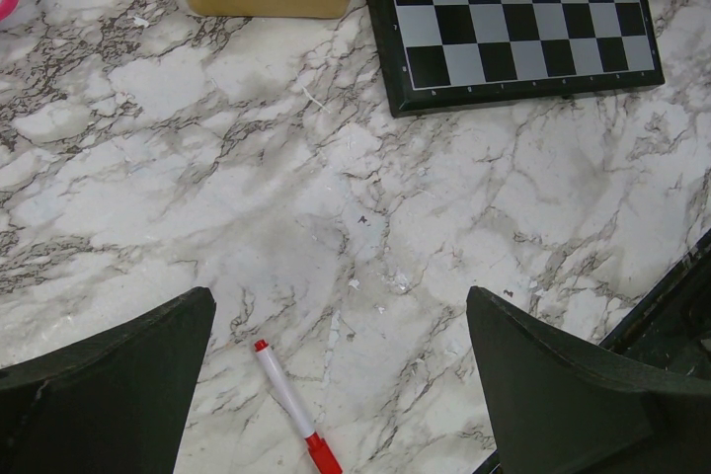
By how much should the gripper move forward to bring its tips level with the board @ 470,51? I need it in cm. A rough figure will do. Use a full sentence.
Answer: Moving straight along its axis, the tool tip reaches the level of the board @ 470,51 after 25 cm.
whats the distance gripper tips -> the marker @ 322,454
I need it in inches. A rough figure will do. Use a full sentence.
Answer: Measured from the fingertips, the marker @ 322,454 is 7 in away.
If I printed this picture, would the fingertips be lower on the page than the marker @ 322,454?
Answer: No.
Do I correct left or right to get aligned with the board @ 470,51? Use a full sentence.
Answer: In the photo, the board @ 470,51 is found to the right of the gripper.
